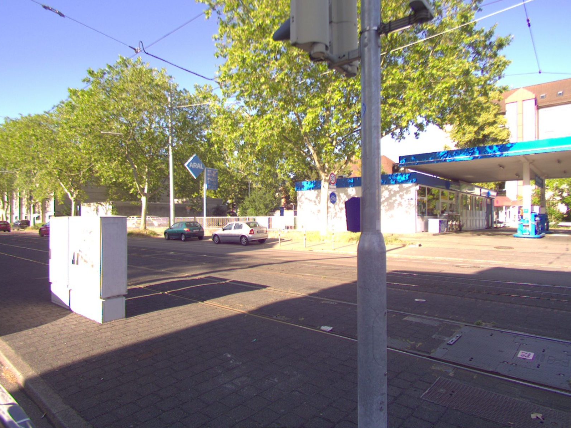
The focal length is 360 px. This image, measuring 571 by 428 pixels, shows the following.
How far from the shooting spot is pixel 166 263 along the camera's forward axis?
1097cm

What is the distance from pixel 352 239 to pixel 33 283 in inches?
609

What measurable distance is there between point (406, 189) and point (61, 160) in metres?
34.6

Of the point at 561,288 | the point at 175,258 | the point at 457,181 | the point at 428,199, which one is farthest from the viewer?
the point at 457,181

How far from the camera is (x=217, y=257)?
1286 centimetres

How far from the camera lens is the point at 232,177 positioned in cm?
5575

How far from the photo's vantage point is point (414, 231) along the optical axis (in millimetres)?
22982

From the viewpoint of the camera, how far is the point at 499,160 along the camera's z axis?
21618 millimetres

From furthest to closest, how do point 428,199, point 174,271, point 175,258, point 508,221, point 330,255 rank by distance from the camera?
point 508,221 → point 428,199 → point 330,255 → point 175,258 → point 174,271

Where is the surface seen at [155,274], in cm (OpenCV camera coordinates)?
(-332, 149, 902)

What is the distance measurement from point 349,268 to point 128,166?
3221 centimetres

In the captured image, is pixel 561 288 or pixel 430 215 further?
pixel 430 215

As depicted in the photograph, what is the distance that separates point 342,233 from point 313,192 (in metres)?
7.17

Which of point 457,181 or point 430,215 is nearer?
point 430,215

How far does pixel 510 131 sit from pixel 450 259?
154ft

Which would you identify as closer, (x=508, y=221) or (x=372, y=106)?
(x=372, y=106)

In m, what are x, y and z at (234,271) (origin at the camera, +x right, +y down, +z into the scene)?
(-1.33, 1.45, 9.22)

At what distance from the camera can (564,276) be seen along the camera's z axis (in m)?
8.69

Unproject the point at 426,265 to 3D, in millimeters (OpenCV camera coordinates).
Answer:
(4379, 1558, 11178)

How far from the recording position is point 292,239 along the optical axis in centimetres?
2255

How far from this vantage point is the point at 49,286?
7.26m

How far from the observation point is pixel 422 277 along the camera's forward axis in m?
8.19

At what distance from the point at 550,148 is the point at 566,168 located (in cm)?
919
